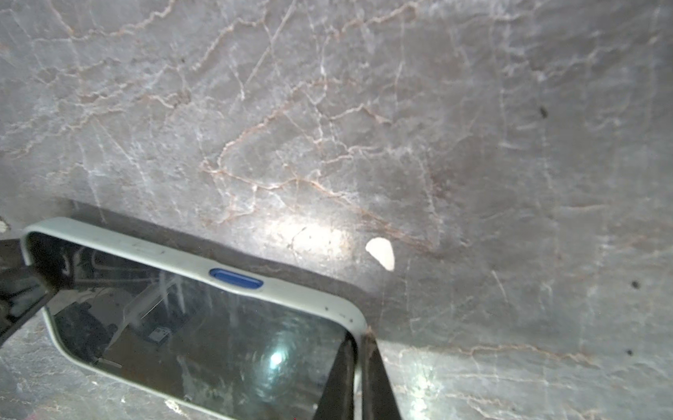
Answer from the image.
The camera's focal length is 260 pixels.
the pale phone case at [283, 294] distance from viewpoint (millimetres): 100
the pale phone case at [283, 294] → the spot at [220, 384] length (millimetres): 58
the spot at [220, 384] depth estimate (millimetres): 123
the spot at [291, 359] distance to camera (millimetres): 108
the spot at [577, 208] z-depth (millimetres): 69
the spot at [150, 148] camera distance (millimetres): 103
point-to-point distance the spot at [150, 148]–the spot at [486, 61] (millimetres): 114
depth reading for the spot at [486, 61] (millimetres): 64
